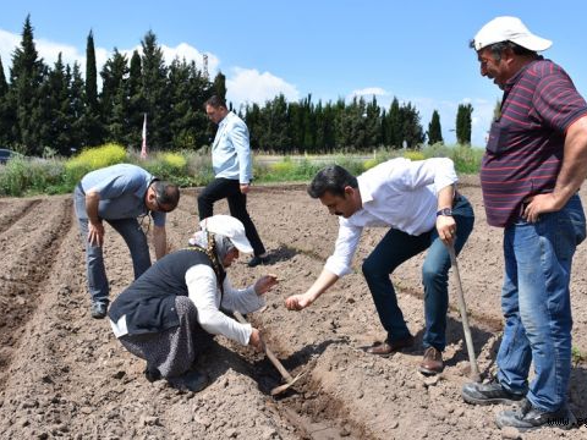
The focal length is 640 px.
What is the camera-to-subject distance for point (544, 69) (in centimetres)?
277

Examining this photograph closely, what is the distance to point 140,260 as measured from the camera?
5.09 metres

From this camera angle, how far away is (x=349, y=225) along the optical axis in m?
3.81

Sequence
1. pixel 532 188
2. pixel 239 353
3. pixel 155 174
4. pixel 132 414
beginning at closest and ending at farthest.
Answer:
pixel 532 188 → pixel 132 414 → pixel 239 353 → pixel 155 174

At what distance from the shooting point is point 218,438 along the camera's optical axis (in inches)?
124

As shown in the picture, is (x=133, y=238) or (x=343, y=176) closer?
(x=343, y=176)

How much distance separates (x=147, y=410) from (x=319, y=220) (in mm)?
6566

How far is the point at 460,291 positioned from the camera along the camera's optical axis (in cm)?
363

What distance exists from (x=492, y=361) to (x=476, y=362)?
17.5 inches

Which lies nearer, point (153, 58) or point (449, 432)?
point (449, 432)

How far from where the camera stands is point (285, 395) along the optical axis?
12.9ft

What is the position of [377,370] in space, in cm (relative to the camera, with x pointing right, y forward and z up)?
(50, 383, -90)

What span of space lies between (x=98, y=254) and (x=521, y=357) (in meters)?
3.17

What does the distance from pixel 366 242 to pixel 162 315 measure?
4843 millimetres

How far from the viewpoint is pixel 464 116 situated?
36.8 metres

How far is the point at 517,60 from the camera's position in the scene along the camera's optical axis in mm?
2897

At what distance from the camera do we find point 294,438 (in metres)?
3.22

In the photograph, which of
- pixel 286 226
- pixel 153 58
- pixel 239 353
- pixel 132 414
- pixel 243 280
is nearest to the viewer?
pixel 132 414

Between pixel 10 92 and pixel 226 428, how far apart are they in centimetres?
3154

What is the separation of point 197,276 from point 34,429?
1117mm

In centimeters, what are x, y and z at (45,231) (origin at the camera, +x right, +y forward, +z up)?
(-381, 974, -18)

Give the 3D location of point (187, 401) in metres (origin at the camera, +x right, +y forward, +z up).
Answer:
(-0.60, 3.62, -1.03)

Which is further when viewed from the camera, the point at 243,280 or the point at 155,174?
the point at 155,174
